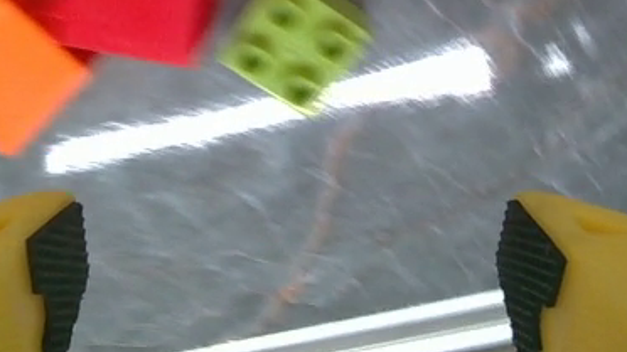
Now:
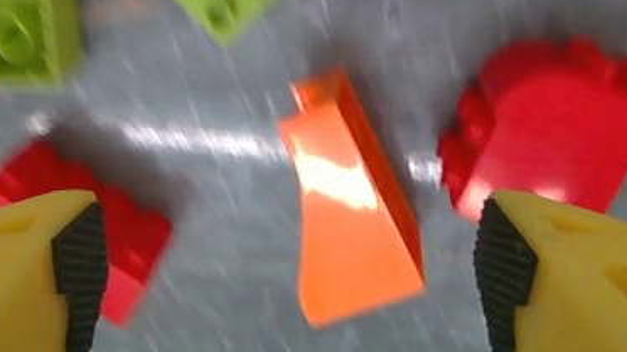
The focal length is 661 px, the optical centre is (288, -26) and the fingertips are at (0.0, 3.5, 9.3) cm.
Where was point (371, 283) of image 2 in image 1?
[37, 91]
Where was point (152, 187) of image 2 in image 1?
out of view
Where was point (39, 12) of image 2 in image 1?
out of view
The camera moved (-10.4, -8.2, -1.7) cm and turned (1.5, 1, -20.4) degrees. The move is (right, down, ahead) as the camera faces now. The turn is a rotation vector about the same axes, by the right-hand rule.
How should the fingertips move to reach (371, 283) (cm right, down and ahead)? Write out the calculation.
Match in image 1: (37, 91)
Lens distortion: small
With the camera's turn undone = (37, 91) rotated by (-1.5, -1, 20.4) degrees = (-5, 11)
Parallax in x = -5 - 371 = -376 px
Pixels from centre = -5 - 288 = -293 px
Depth = (focal length × move right - pixels from centre × move ahead) / parallax = (661 × (-10.4) - (-293) × (-1.7)) / (-376) = (-6874.4 - 498.1) / (-376) = -7372.5 / (-376) = 19.6 cm
Right of the camera = (x - centre x) × depth / focal length = (371 - 288) × 19.6 / 661 = 2.5 cm
Down from the camera = (y - centre y) × depth / focal length = (283 - (-26)) × 19.6 / 661 = 9.2 cm
Offset = (right, down, depth) - fingertips = (2.5, 9.2, 19.6) - (0.0, 3.5, 9.3) = (2.5, 5.7, 10.3) cm
If I closed now, would that point be between the fingertips? no
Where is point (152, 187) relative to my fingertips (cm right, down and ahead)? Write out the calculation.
Match in image 1: out of view, so can't triangulate
Depth by eye ≈ 23.4 cm
Right of the camera = (x - centre x) × depth / focal length = (152 - 288) × 23.4 / 661 = -4.8 cm
Down from the camera = (y - centre y) × depth / focal length = (187 - (-26)) × 23.4 / 661 = 7.5 cm
Offset = (right, down, depth) - fingertips = (-4.8, 7.5, 23.4) - (0.0, 3.5, 9.3) = (-4.8, 4.0, 14.1) cm
If I closed now, would that point be between the fingertips? no
